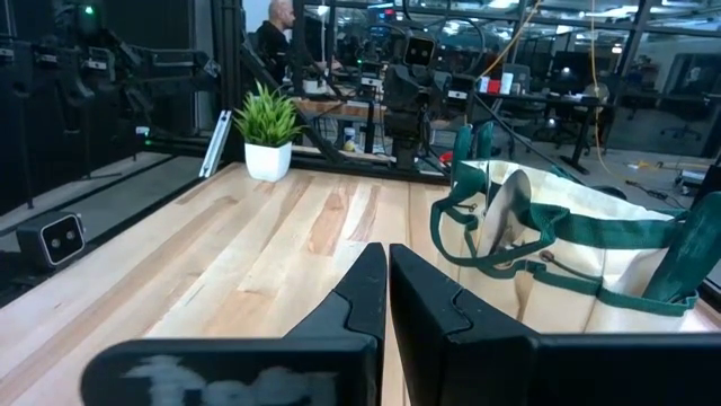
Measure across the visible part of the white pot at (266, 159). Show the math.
Actual size ≈ 8.0 cm
Edge pixels: (246, 162), (290, 161)
Size in the image = √((290 - 246)² + (162 - 161)²) = 44 px
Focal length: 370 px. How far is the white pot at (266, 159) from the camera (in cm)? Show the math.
Distance = focal length · actual size / size in the image = 370 · 8.0 / 44 = 67.3 cm
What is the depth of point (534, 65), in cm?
419.0
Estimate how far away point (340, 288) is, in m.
0.076
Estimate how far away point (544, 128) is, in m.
4.406
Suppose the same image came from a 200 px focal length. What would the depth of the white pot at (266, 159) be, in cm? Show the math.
Distance = focal length · actual size / size in the image = 200 · 8.0 / 44 = 36.4 cm
